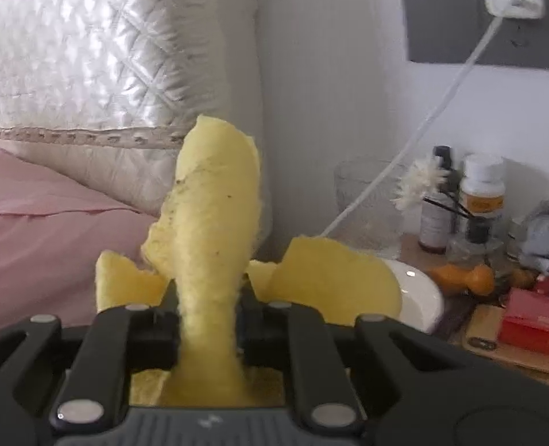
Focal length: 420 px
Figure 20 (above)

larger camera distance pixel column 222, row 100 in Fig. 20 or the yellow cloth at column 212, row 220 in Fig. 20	Pixel column 222, row 100 in Fig. 20
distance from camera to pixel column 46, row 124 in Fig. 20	0.622 m
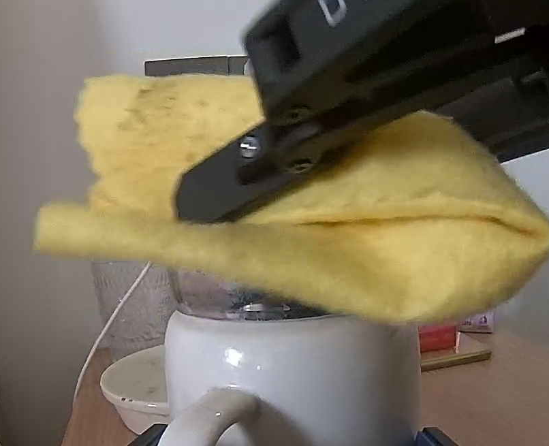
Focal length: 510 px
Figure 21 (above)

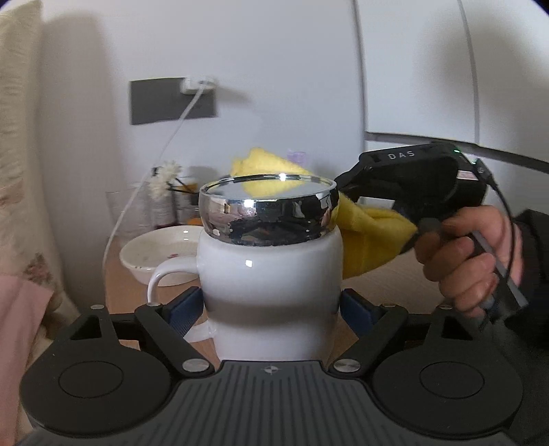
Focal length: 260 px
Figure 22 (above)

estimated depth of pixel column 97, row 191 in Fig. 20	0.582 m
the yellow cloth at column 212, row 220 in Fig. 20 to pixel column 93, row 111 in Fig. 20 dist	0.491 m
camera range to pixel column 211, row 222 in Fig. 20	0.122 m
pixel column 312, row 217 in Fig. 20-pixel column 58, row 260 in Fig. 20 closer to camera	Pixel column 58, row 260 in Fig. 20
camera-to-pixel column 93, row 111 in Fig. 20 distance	0.533 m
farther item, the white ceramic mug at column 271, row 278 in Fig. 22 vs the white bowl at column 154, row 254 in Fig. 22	The white bowl
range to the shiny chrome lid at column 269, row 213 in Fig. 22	0.092 m
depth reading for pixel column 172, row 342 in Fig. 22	0.070 m
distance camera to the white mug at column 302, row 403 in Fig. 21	0.111 m
